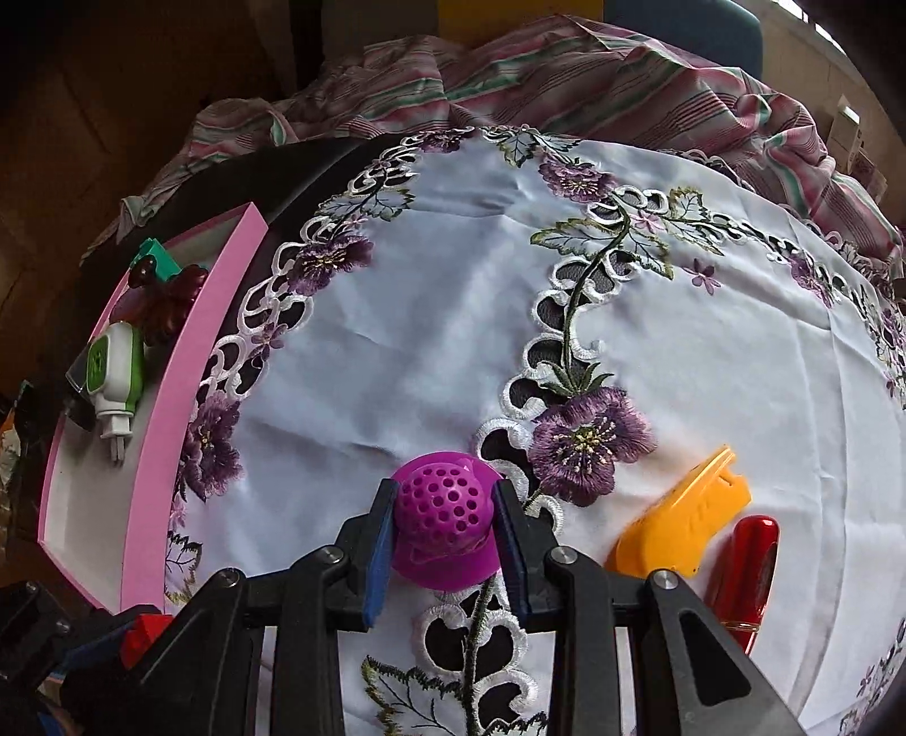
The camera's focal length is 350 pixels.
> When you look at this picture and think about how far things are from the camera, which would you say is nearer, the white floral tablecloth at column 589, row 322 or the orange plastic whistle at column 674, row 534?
The orange plastic whistle
